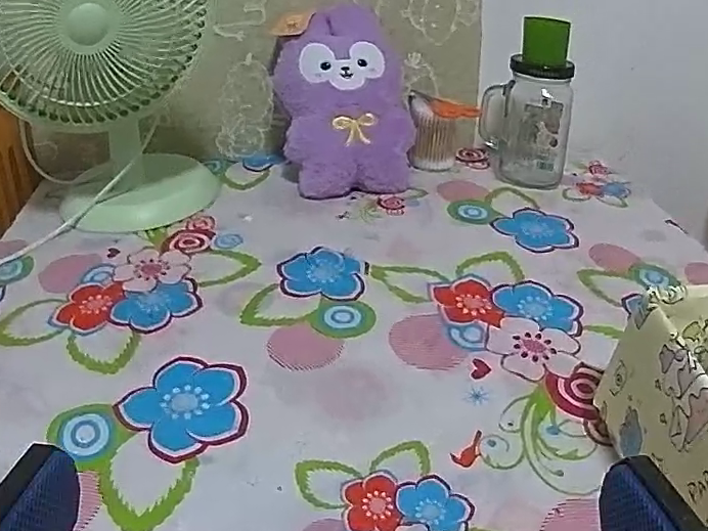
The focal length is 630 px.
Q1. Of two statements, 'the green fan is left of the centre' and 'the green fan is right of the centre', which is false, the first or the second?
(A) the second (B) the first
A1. (A)

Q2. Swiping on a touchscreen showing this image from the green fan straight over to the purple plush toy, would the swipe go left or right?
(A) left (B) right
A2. (B)

